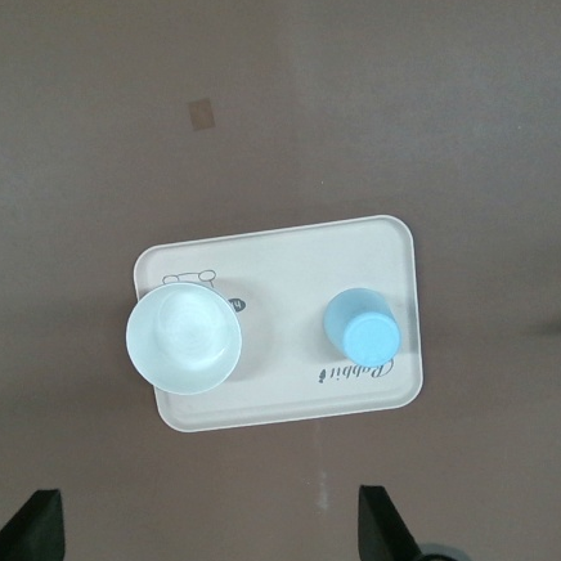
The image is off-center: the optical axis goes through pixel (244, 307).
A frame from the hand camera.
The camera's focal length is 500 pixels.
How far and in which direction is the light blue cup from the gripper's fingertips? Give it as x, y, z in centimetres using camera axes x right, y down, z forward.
(11.8, -5.0, 30.5)

